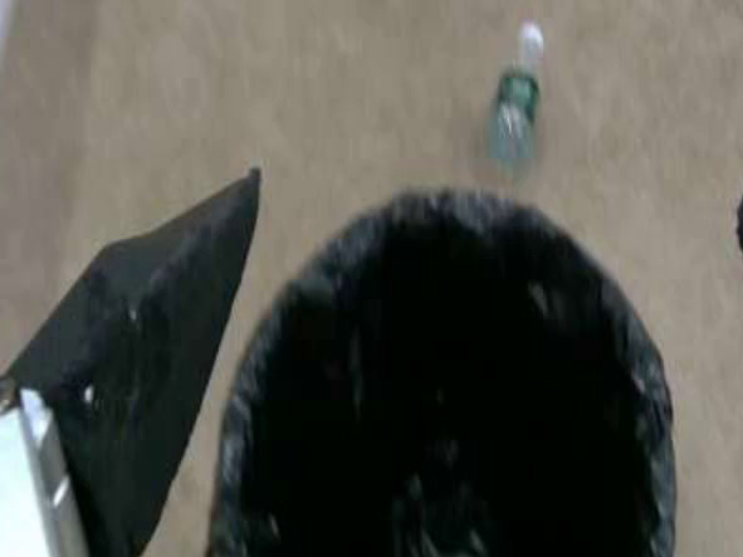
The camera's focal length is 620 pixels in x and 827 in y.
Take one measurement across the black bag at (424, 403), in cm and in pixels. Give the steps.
Actual size ≈ 24.0 cm
Edges: (228, 408), (669, 397)
Apparent size = √((669 - 228)² + (408 - 397)²) = 441 px
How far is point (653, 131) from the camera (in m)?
0.802
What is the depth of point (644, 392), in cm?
34.3
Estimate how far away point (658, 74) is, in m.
0.852
